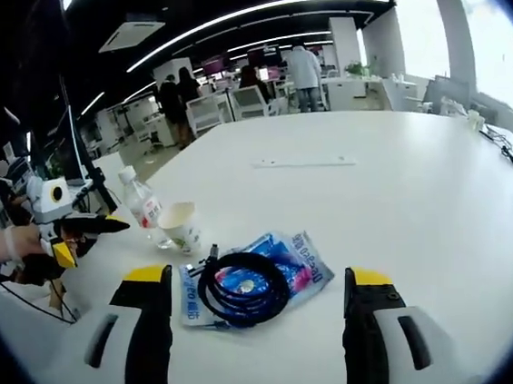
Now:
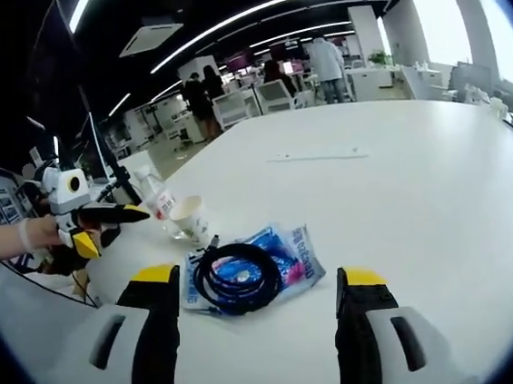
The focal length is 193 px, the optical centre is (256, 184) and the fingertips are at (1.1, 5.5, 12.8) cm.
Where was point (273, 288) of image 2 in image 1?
[281, 297]
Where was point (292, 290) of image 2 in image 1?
[301, 297]
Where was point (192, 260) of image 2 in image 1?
[192, 272]
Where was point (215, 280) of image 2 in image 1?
[221, 292]
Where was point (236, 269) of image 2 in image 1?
[239, 279]
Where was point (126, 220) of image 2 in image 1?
[107, 230]
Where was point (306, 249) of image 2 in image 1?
[310, 254]
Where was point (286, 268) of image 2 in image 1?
[292, 275]
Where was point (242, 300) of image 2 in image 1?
[251, 312]
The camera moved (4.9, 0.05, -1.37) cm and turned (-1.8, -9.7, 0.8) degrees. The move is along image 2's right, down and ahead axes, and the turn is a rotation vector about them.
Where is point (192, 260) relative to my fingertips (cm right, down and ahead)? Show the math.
Match in image 1: (192, 272)
Lens distortion: large, but it has little effect on this depth
Without the rotation = (192, 272) rotated by (1.8, 9.7, -0.8) degrees = (228, 262)
Parallax in x = 228 - 192 = 36 px
Pixels from centre = 228 - 256 = -28 px
Depth = (focal length * move right - pixels from centre * move ahead) / parallax = (193 * 4.9 - (-28) * (-1.37)) / 36 = (945.7 - 38.36) / 36 = 907.34 / 36 = 25.2 cm
Right of the camera ~ -9.1 cm
Down from the camera ~ 10.9 cm
From the fingertips = (right, down, depth) - fingertips = (-9.1, 10.9, 25.2) - (1.1, 5.5, 12.8) = (-10.2, 5.4, 12.4) cm
Would the fingertips close on that exact spot? no
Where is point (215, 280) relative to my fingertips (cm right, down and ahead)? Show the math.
Match in image 1: (221, 292)
Lens distortion: large, but it has little effect on this depth
Without the rotation = (221, 292) rotated by (1.8, 9.7, -0.8) degrees = (256, 283)
Parallax in x = 256 - 215 = 41 px
Pixels from centre = 256 - 256 = 0 px
Depth = (focal length * move right - pixels from centre * move ahead) / parallax = (193 * 4.9 - 0 * (-1.37)) / 41 = (945.7 - 0) / 41 = 945.7 / 41 = 23.1 cm
Right of the camera ~ -5.5 cm
Down from the camera ~ 13.0 cm
From the fingertips = (right, down, depth) - fingertips = (-5.5, 13.0, 23.1) - (1.1, 5.5, 12.8) = (-6.6, 7.5, 10.3) cm
Would the fingertips close on that exact spot? no
